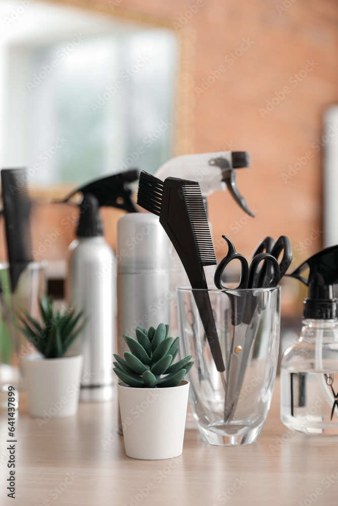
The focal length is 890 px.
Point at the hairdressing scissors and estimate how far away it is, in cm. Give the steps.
Pixel: (242, 317)
Opposite edges: (230, 419), (259, 246)
Size in the image = sqrt((259 - 230)^2 + (419 - 246)^2) = 175 px
Physical size: about 14.7 cm
Distance = focal length * physical size / size in the image = 890 * 14.7 / 175 = 74.8 cm
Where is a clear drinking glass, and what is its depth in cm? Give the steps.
Pixel: (239, 361)
Opposite edges: (229, 444), (235, 289)
Size in the image = sqrt((235 - 229)^2 + (444 - 289)^2) = 155 px
Physical size: about 13.1 cm
Distance = focal length * physical size / size in the image = 890 * 13.1 / 155 = 75.2 cm
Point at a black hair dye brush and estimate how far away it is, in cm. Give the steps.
Pixel: (186, 239)
Opposite edges: (166, 178), (224, 383)
Size in the image = sqrt((224 - 166)^2 + (383 - 178)^2) = 213 px
Physical size: about 17.9 cm
Distance = focal length * physical size / size in the image = 890 * 17.9 / 213 = 74.8 cm
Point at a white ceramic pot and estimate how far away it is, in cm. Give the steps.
Pixel: (153, 420)
Opposite edges: (152, 459), (154, 388)
Size in the image = sqrt((154 - 152)^2 + (459 - 388)^2) = 71 px
Physical size: about 5.8 cm
Distance = focal length * physical size / size in the image = 890 * 5.8 / 71 = 72.7 cm
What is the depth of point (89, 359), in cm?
96.0
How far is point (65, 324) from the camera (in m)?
0.915
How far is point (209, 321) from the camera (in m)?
0.745
